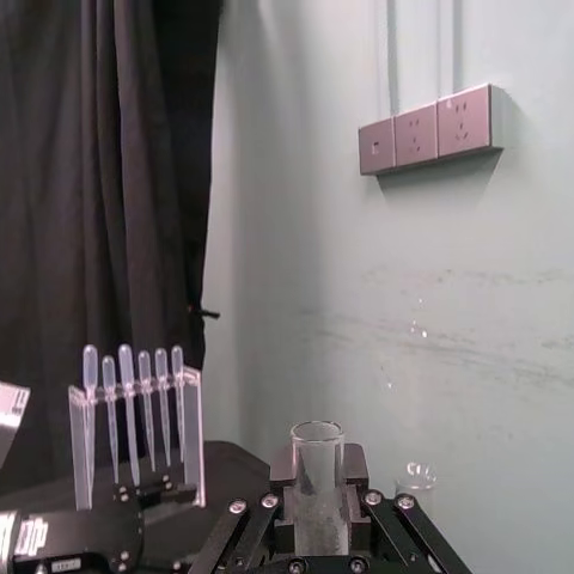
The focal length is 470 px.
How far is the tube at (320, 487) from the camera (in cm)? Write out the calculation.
Physical span ≈ 1.5 cm
Edge pixels: (294, 489), (341, 487)
Span in the image = √((341 − 294)² + (489 − 487)²) = 47 px
Distance = focal length × physical span ÷ span in the image = 470 × 1.5 ÷ 47 = 15.0 cm
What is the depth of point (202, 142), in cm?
126.9
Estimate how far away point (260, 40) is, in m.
1.177
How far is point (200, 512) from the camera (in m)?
0.633
